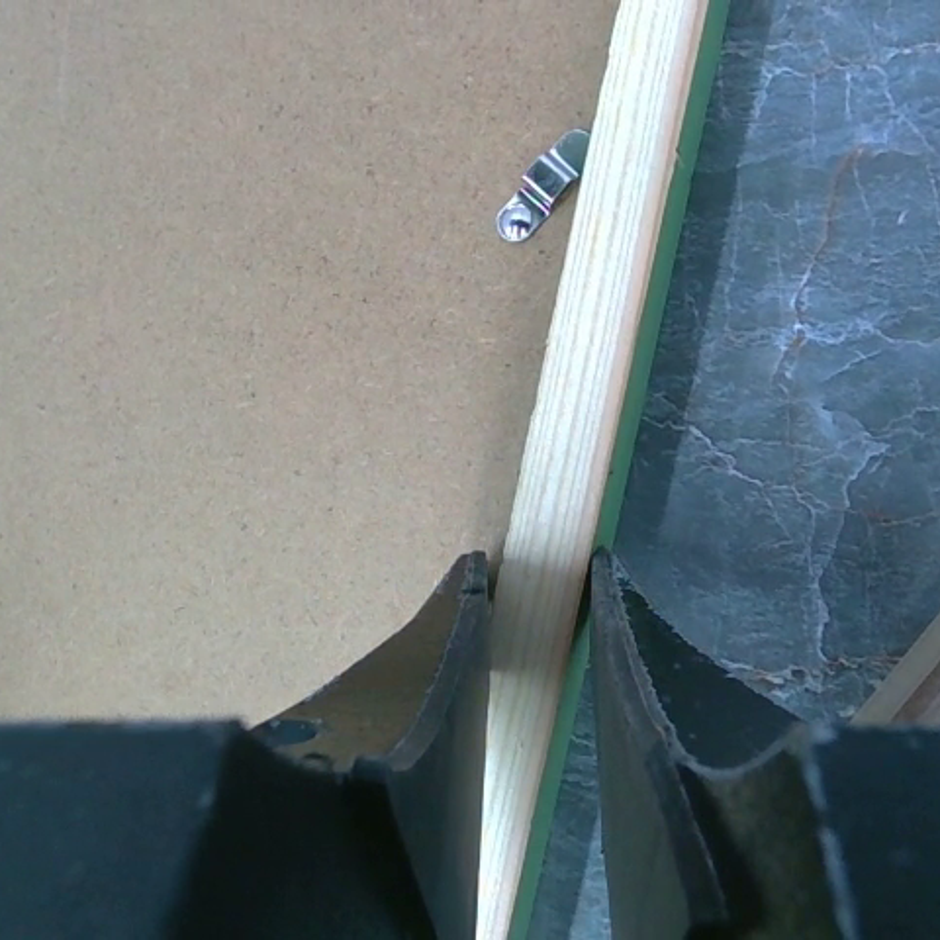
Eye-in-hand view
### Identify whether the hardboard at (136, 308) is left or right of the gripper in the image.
Left.

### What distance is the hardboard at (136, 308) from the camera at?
7.1in.

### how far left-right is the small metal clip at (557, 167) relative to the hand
Right by 0.1in.

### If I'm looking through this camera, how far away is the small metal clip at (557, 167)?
6.1in.

